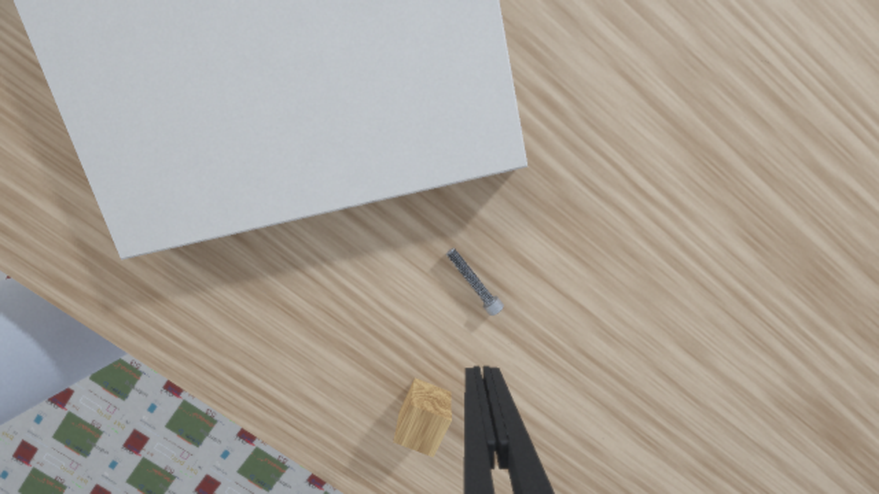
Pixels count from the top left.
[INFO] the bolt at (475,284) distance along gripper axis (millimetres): 52
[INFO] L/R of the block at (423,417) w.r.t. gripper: left
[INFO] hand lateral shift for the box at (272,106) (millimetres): left: 85
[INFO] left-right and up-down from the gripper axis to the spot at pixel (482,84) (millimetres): right: 2 and up: 109
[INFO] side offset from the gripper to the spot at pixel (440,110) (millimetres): left: 15
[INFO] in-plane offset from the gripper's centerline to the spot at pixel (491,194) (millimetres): right: 10 and up: 64
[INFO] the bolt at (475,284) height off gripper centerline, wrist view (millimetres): up: 19
